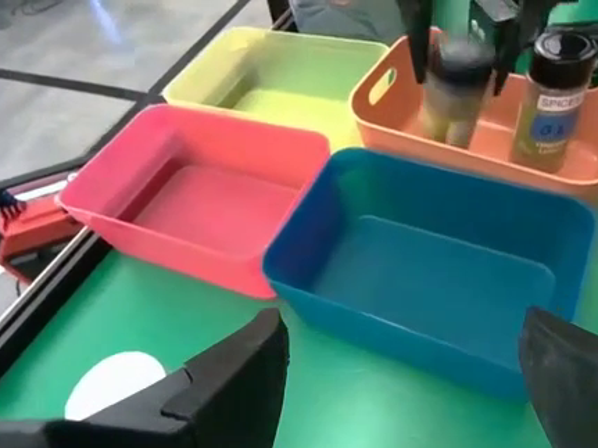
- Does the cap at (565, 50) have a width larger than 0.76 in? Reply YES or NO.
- YES
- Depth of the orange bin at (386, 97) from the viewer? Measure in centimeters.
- Looking through the camera, the orange bin at (386, 97) is about 39.9 cm away.
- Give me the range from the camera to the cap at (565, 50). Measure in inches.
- The cap at (565, 50) sits 12.2 in from the camera.
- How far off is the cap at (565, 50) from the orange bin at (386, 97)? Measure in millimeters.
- The cap at (565, 50) lies at a distance from the orange bin at (386, 97) of about 149 mm.
